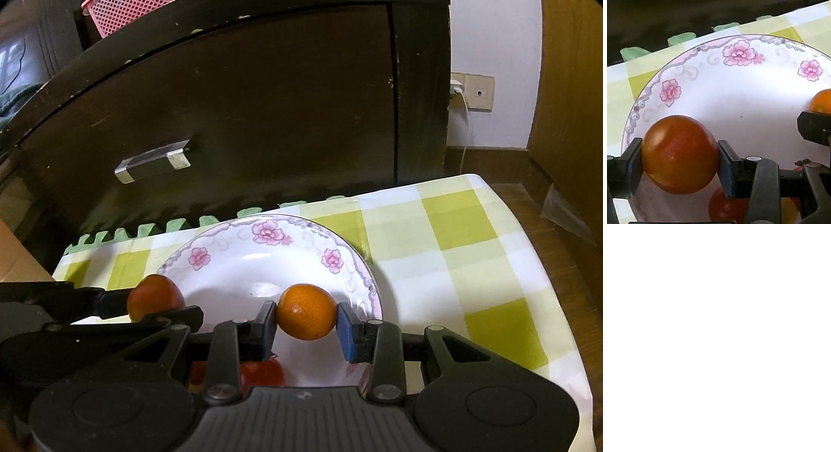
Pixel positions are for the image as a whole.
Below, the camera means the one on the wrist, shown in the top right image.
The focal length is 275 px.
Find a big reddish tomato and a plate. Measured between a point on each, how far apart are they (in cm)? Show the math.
Big reddish tomato: at (680, 155), depth ≈ 12.6 cm
Plate: at (741, 52), depth ≈ 21.4 cm
Offset in the image plane ≈ 7.6 cm
Depth offset = 21.4 - 12.6 = 8.8 cm
Straight-line distance = sqrt(offset in the image plane^2 + depth offset^2) = sqrt(7.6^2 + 8.8^2) = 11.6 cm
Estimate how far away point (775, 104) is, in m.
0.21
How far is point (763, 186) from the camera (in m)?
0.08
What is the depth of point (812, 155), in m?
0.18
